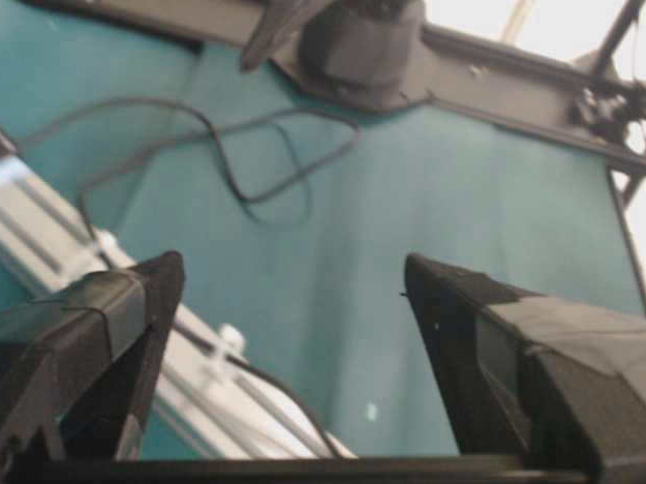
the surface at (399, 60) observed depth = 0.700 meters.
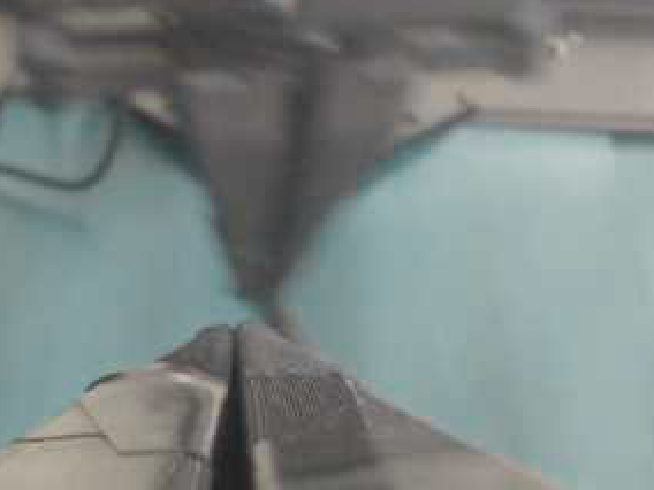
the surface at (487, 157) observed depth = 0.778 meters.
